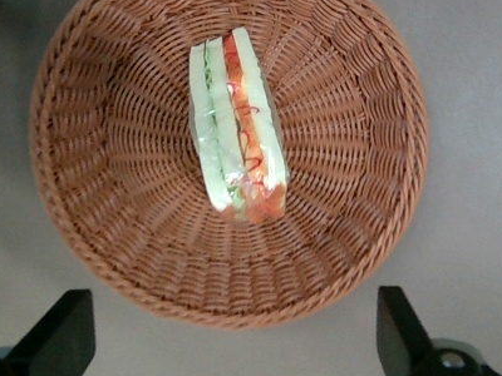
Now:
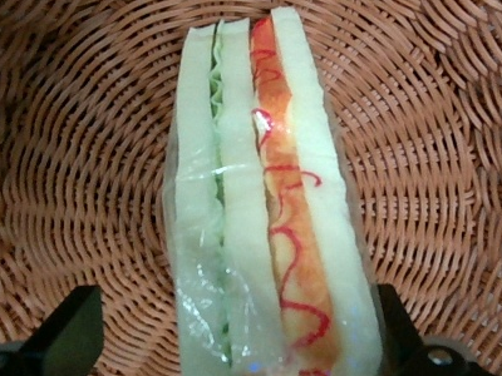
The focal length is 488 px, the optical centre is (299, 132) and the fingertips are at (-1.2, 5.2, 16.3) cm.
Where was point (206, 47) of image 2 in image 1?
[201, 56]
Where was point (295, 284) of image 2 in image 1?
[249, 151]
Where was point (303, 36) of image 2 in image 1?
[249, 42]
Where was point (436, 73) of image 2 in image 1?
[330, 49]
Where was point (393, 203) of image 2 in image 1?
[318, 125]
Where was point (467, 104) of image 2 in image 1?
[350, 64]
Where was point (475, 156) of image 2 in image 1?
[361, 92]
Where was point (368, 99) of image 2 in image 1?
[294, 69]
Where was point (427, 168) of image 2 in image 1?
[334, 103]
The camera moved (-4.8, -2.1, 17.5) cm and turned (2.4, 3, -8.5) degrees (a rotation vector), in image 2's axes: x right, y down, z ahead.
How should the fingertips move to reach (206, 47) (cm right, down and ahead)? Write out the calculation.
Same point in image 1: (201, 56)
Lens distortion: small
Corrected for the turn = (201, 56) rotated by (-2.4, -3, 8.5) degrees = (186, 60)
Disparity in x = 186 - 206 = -20 px
Pixels from centre = 186 - 299 = -113 px
Depth = (focal length * move right - pixels from centre * move ahead) / disparity = (488 * (-4.8) - (-113) * 17.5) / (-20) = (-2342.4 - (-1977.5)) / (-20) = -364.9 / (-20) = 18.2 cm
Right of the camera = (x - centre x) * depth / focal length = (206 - 299) * 18.2 / 488 = -3.5 cm
Down from the camera = (y - centre y) * depth / focal length = (47 - 132) * 18.2 / 488 = -3.2 cm
From the fingertips = (right, down, depth) - fingertips = (-3.5, -3.2, 18.2) - (-1.2, 5.2, 16.3) = (-2.3, -8.4, 1.9) cm
Between the fingers? no
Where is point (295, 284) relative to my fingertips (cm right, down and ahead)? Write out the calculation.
Same point in image 1: (249, 151)
Lens distortion: small
Corrected for the turn = (249, 151) rotated by (-2.4, -3, 8.5) degrees = (219, 162)
Disparity in y = 162 - 284 = -122 px
Pixels from centre = 162 - 132 = 30 px
Depth = (focal length * move down - pixels from centre * move ahead) / disparity = (488 * (-2.1) - 30 * 17.5) / (-122) = (-1024.8 - 525) / (-122) = -1549.8 / (-122) = 12.7 cm
Right of the camera = (x - centre x) * depth / focal length = (295 - 299) * 12.7 / 488 = -0.1 cm
Down from the camera = (y - centre y) * depth / focal length = (284 - 132) * 12.7 / 488 = 4.0 cm
From the fingertips = (right, down, depth) - fingertips = (-0.1, 4.0, 12.7) - (-1.2, 5.2, 16.3) = (1.1, -1.2, -3.6) cm
Between the fingers? no
